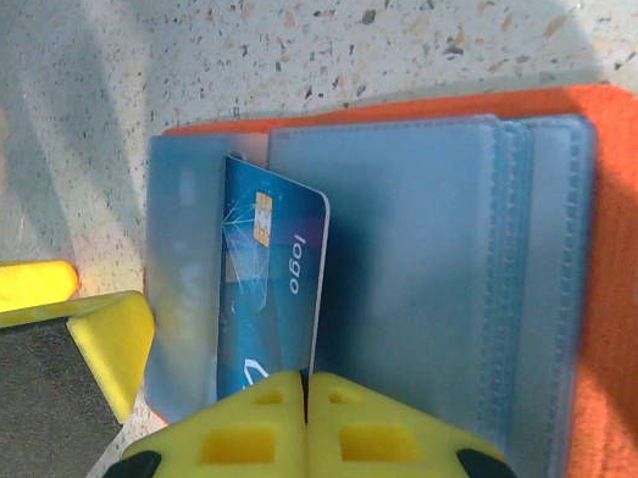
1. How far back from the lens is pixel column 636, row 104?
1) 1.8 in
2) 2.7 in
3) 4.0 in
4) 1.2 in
2)
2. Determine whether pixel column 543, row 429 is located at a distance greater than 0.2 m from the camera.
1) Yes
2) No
2)
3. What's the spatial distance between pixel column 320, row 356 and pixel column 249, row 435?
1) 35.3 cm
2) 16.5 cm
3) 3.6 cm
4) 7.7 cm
3)
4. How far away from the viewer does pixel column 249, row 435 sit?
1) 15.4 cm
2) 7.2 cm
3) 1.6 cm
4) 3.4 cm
2)
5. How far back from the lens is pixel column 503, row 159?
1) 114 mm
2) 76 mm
2)
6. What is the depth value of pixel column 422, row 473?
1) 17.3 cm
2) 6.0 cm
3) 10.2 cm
2)
